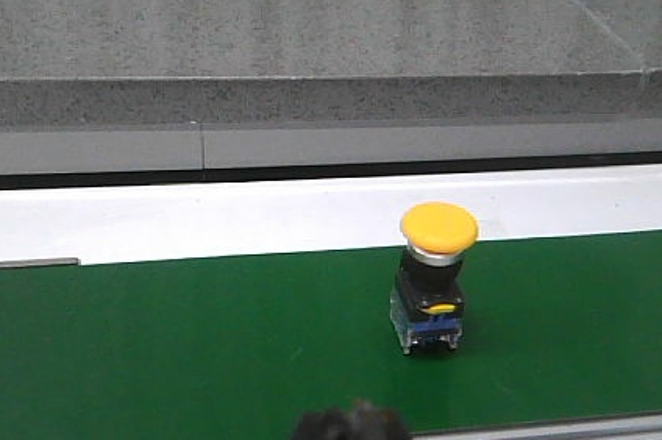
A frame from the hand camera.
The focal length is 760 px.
Ignore everything else; how wide is the yellow button at column 436, row 227 (mm)? Return JSON.
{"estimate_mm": 36}
the depth at the yellow button at column 436, row 227 (mm)? Return JSON.
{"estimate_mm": 365}
how far away is the yellow button at column 436, row 227 from the green conveyor belt at column 75, row 365
Answer in mm. Return JSON.
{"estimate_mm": 193}
